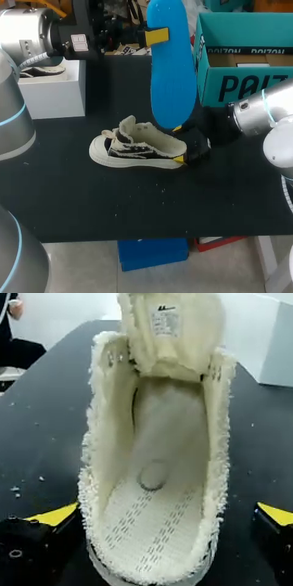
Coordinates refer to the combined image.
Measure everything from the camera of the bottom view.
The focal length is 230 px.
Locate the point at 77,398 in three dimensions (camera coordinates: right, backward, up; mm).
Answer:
(-84, -267, 48)

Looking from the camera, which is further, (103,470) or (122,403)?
(122,403)

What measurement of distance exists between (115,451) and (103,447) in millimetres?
29

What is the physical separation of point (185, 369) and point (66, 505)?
147mm

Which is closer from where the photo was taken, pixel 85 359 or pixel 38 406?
pixel 38 406

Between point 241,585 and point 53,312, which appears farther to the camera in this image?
point 53,312

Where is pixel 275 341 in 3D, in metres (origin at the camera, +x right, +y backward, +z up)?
(0.192, -0.284, 0.148)

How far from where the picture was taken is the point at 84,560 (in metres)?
0.126

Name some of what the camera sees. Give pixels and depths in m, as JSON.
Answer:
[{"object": "shoe", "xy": [152, 419], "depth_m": 0.222}]

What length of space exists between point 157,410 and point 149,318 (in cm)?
9.4

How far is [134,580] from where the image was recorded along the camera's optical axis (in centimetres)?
7.9

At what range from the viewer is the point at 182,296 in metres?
0.149

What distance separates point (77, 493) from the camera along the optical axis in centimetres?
16.5

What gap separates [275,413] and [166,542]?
0.745 ft

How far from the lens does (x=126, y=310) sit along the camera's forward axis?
0.146 meters

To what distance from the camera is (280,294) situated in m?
1.184

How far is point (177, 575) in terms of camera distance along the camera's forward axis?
0.081 m

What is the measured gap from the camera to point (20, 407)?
24.8 cm
